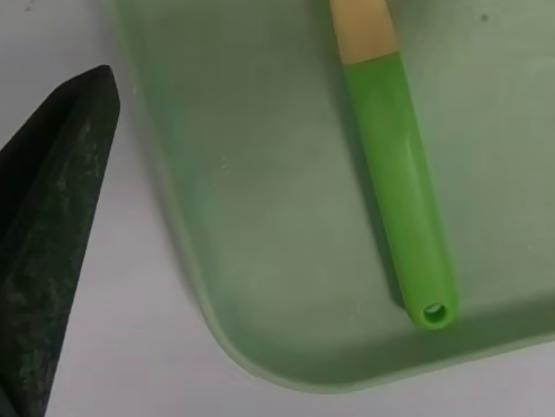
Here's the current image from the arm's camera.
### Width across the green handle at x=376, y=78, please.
1.4 centimeters

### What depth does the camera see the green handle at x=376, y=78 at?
17.3 centimeters

